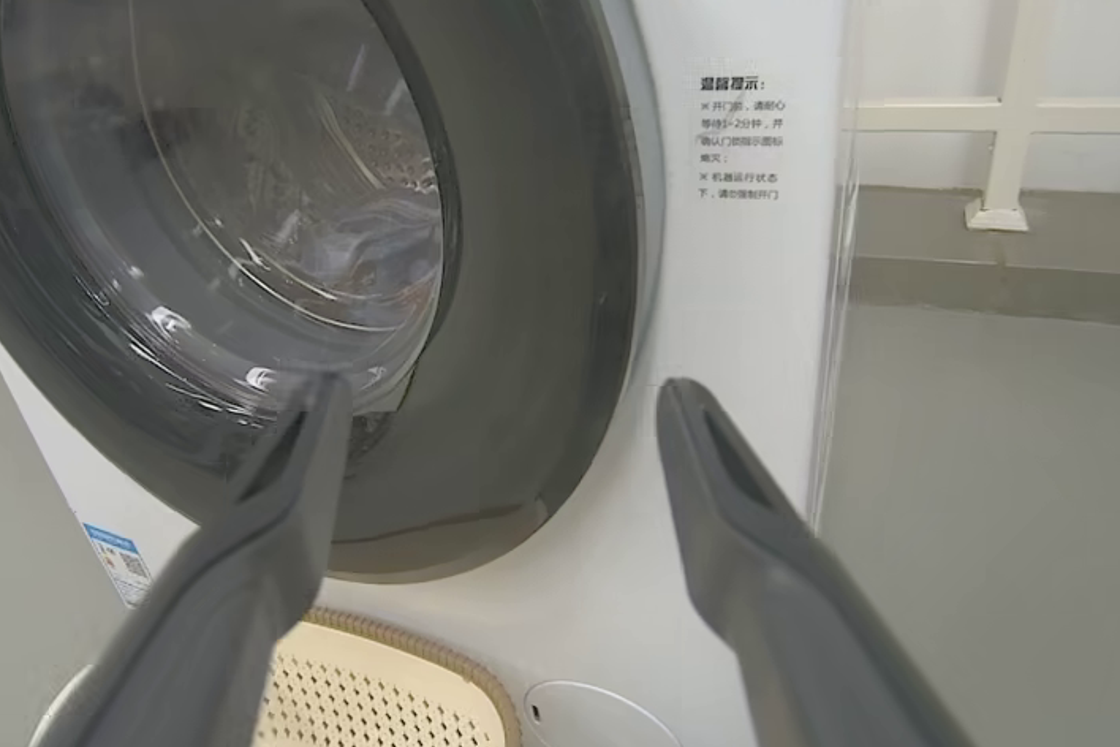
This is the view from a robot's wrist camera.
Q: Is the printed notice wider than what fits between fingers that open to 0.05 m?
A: nope
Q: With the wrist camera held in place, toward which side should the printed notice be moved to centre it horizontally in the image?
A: left
